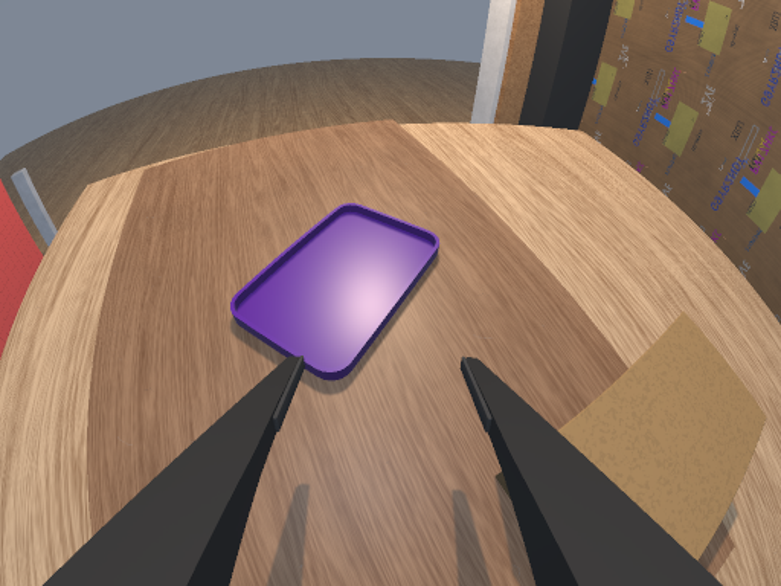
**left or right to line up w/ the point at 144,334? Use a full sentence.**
Relative to my fingers, the point at 144,334 is on my left.

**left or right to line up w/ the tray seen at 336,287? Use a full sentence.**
Relative to my fingers, the tray seen at 336,287 is on my left.

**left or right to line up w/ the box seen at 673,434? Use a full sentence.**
Relative to my fingers, the box seen at 673,434 is on my right.

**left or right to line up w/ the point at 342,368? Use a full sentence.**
Relative to my fingers, the point at 342,368 is on my left.

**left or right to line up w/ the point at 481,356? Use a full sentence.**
Relative to my fingers, the point at 481,356 is on my right.

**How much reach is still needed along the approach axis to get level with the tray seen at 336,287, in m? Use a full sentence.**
Ignoring sideways offset, the tray seen at 336,287 is ahead of the fingertips along the approach axis by 0.098 m.

